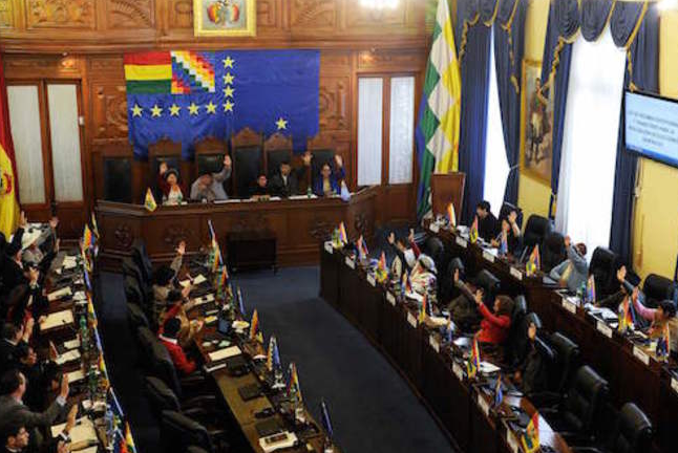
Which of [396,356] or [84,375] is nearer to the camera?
[84,375]

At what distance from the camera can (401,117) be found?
16.9m

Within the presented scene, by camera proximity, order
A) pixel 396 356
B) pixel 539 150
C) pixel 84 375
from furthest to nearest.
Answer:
pixel 539 150 > pixel 396 356 > pixel 84 375

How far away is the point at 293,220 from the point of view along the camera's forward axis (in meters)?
14.9

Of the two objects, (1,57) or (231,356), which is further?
(1,57)

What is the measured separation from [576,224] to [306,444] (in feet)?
21.7

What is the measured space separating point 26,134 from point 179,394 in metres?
8.05

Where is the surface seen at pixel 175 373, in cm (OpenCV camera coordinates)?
(-157, 142, 896)

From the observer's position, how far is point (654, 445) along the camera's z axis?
8922 mm

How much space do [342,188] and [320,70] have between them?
2471mm

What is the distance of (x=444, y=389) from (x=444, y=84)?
25.4 feet

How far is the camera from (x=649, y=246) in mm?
11475

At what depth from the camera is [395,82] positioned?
16703mm

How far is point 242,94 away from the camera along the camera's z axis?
15.7m

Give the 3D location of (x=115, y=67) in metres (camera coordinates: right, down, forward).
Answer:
(-3.62, -2.58, 15.19)

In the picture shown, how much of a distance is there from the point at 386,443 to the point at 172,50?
8195mm

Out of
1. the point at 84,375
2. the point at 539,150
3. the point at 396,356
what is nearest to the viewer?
the point at 84,375

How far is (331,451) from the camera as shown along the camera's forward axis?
754cm

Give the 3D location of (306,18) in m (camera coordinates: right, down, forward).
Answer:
(-0.53, -3.45, 15.46)

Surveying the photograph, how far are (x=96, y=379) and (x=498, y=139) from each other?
345 inches

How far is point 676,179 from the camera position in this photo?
1088 centimetres

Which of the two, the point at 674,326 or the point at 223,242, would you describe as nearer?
the point at 674,326

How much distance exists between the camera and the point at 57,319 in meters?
10.2
